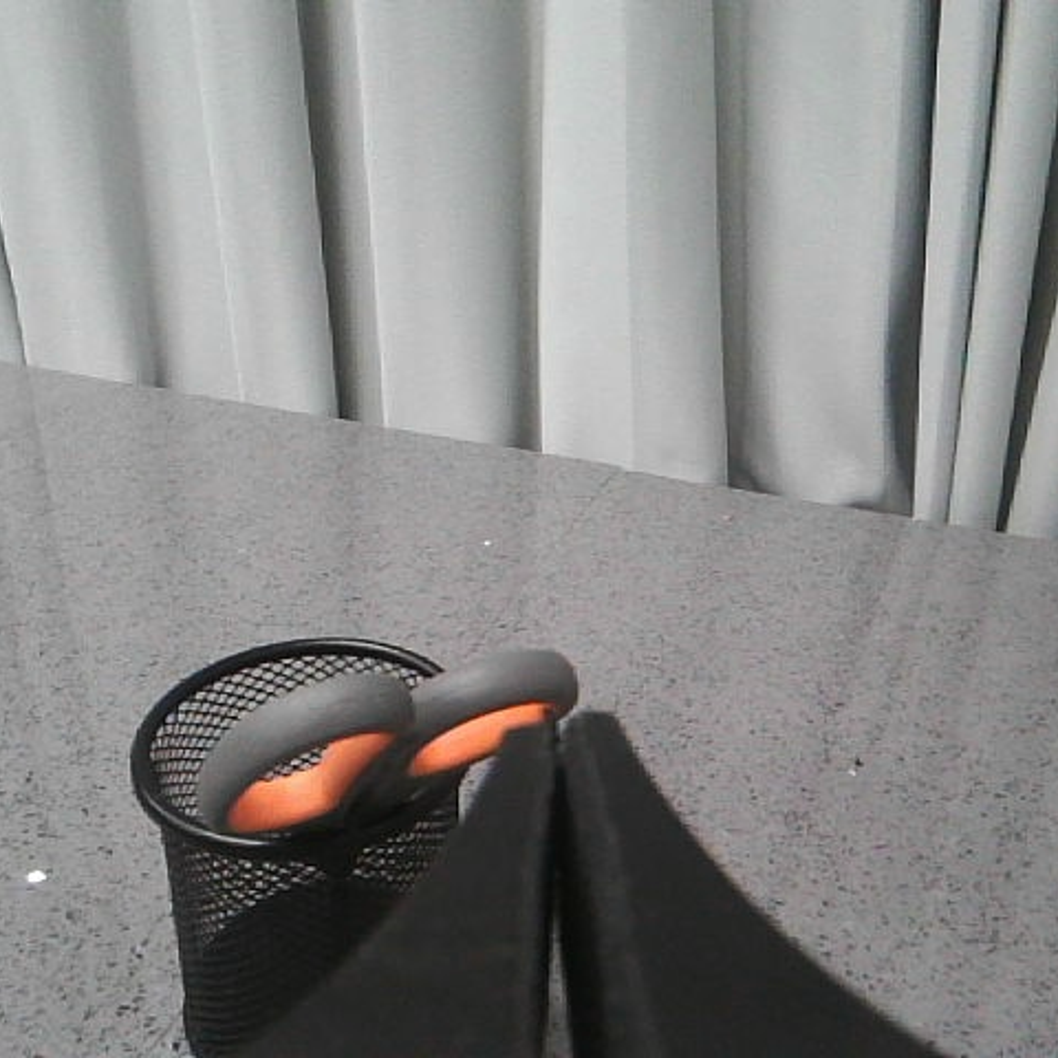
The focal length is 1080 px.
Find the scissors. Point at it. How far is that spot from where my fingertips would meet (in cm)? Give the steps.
Where the fingertips would meet: pixel (570, 799), depth ≈ 11.7 cm
Scissors: pixel (386, 728), depth ≈ 19.8 cm
Forward = object depth - fingertip depth = 19.8 - 11.7 = 8.1 cm
Right of the fingertips ≈ -3.3 cm
Down from the fingertips ≈ 0.9 cm
Distance = √(forward² + right² + down²) = √(8.1² + (-3.3)² + 0.9²) = 8.8 cm
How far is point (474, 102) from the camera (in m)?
0.671
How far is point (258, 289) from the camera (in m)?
0.750
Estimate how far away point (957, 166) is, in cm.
59.6
